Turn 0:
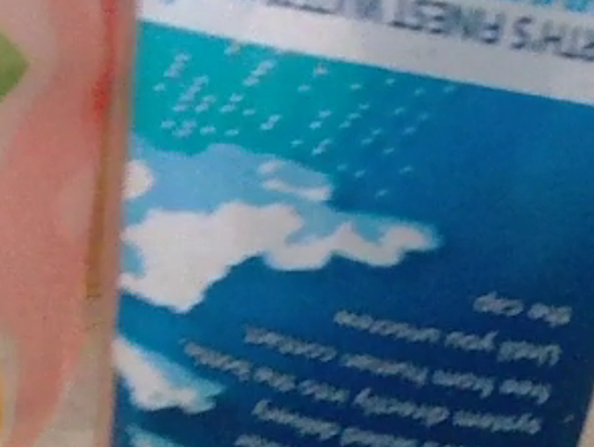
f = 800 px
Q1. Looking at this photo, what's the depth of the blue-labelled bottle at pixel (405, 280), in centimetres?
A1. Close to 5.7 centimeters.

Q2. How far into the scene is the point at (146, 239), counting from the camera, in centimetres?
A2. The depth is 6.4 centimeters.

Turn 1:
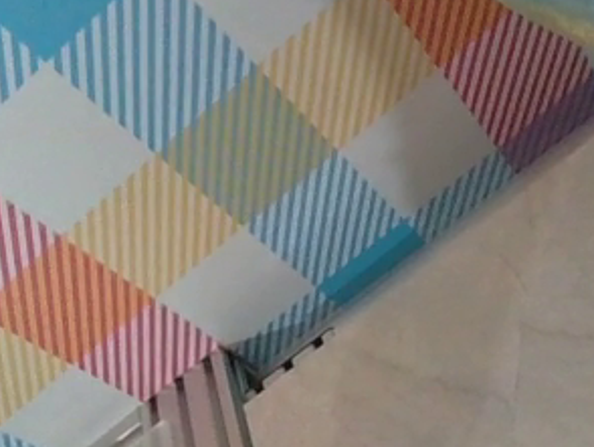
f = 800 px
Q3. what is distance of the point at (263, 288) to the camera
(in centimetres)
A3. Close to 61.1 centimeters.

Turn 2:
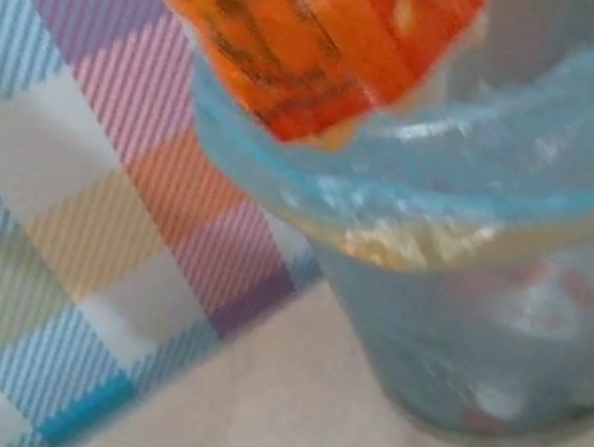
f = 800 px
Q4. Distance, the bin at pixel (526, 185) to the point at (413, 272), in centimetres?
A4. ~8.6 centimeters

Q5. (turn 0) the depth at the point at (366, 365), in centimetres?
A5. It's 6.0 centimeters away.

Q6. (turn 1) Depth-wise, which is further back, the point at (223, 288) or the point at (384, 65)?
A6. The point at (223, 288) lies farther out.

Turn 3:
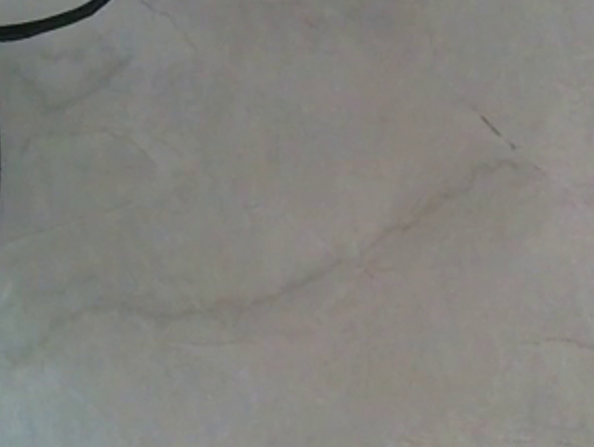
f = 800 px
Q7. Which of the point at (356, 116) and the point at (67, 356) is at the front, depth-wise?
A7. Going with the point at (356, 116).

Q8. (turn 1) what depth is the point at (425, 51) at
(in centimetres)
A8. The camera is 52.3 centimeters from the point at (425, 51).

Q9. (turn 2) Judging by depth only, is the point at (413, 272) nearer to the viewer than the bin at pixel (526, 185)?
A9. Nope

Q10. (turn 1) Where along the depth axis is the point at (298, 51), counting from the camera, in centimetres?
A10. That's 50.3 centimeters.

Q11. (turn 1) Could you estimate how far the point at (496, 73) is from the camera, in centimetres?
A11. Estimated at 54.5 centimeters.

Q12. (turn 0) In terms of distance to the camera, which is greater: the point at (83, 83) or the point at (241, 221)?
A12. The farther one is the point at (83, 83).

